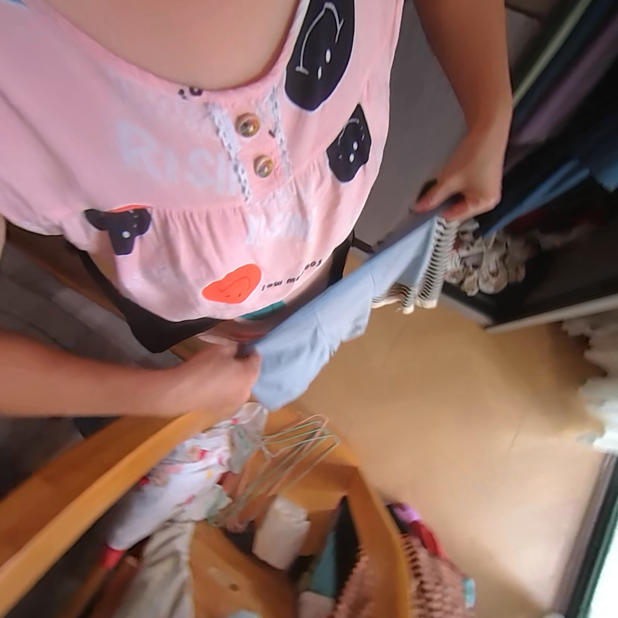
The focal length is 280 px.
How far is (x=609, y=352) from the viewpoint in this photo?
102.6 cm

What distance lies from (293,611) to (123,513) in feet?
1.65

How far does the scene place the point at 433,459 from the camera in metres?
1.17

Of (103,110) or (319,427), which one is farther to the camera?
(319,427)

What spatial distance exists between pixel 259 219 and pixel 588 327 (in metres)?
1.30

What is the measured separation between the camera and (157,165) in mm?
169

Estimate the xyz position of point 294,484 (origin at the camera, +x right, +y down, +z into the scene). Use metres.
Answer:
(-0.043, 0.524, 0.840)

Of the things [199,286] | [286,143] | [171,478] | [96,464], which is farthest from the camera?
[171,478]

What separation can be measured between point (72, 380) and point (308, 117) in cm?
28.5

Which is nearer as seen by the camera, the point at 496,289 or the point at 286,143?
the point at 286,143

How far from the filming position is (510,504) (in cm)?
109.0

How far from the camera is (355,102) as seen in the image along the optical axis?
0.21 meters

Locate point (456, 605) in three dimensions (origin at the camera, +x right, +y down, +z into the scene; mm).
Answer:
(334, 672, 640)

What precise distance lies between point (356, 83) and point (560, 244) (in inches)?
41.40

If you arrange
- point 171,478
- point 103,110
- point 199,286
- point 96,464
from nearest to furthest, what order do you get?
point 103,110 → point 199,286 → point 96,464 → point 171,478

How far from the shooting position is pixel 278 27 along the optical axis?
5.92 inches

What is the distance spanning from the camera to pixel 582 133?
0.59m

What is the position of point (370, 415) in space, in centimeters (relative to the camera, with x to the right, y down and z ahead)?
(27.7, 47.6, 126.6)

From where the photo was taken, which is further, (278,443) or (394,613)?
(278,443)

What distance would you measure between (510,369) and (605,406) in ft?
0.98

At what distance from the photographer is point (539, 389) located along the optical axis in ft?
3.56

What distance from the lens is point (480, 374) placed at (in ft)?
3.86

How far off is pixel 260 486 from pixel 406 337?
86.5 cm
